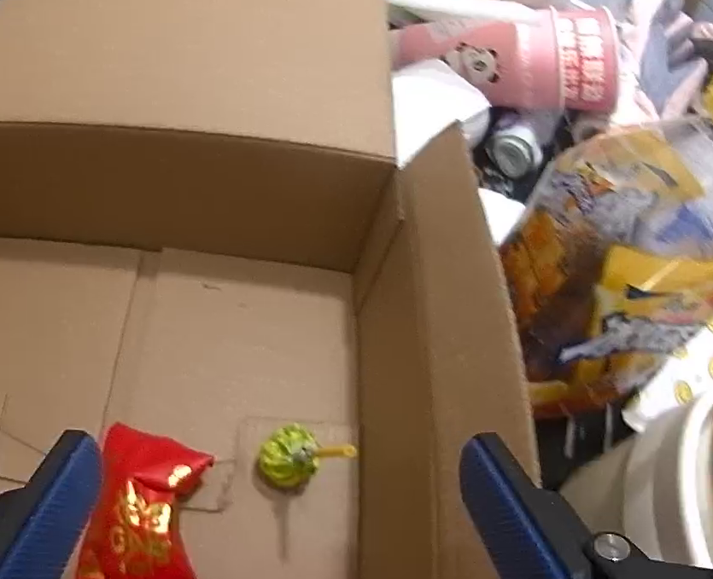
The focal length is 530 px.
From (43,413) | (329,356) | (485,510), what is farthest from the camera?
(329,356)

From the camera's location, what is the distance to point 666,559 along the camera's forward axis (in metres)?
0.129

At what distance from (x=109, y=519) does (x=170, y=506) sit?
2.6 cm

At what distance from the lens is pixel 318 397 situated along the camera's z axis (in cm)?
25.1

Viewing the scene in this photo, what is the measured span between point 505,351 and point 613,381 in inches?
4.75

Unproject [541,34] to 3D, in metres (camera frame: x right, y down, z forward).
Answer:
(0.138, -0.180, 0.330)

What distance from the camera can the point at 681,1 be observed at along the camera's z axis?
40.6cm

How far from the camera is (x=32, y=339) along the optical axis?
0.227 metres

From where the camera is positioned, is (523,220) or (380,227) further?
(380,227)

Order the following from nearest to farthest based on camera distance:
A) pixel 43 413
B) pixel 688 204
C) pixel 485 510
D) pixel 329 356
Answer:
pixel 485 510 < pixel 688 204 < pixel 43 413 < pixel 329 356

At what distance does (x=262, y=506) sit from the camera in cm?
21.5

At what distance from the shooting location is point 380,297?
0.244 meters

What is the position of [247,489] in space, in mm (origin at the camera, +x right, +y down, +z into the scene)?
(-46, 89, 217)

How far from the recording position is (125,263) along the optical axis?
26.4 cm

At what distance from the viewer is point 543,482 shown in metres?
0.257

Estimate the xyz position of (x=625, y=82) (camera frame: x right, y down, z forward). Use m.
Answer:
(0.234, -0.173, 0.381)

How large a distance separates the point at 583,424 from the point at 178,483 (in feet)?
0.734

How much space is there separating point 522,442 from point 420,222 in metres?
0.102

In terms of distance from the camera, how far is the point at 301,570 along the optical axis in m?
0.203

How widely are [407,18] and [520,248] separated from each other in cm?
26.2

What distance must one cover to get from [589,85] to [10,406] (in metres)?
0.413

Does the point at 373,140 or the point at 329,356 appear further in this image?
the point at 329,356

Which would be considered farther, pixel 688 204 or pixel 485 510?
pixel 688 204
